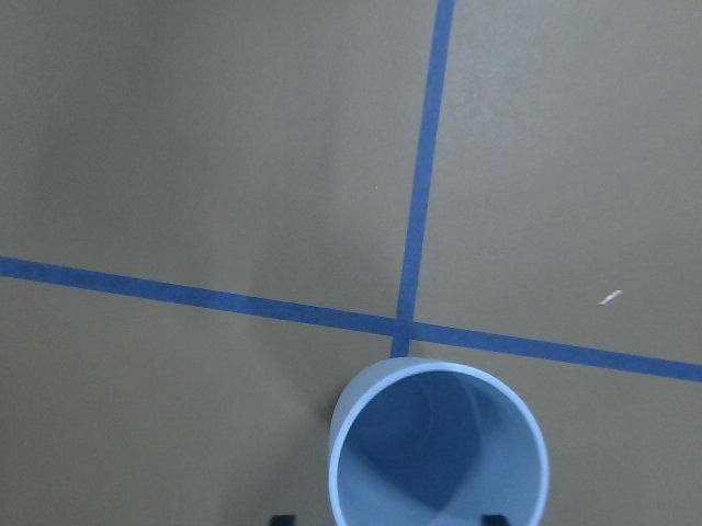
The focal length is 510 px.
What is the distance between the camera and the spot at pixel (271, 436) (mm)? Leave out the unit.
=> 275
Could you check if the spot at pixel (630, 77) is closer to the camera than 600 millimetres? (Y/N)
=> Y
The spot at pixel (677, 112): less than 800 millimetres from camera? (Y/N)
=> Y
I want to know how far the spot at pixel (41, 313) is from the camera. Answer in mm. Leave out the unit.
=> 267
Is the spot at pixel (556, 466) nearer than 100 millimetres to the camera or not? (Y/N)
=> N
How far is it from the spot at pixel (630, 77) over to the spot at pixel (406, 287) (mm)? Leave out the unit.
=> 189
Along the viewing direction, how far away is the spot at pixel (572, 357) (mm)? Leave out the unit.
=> 295
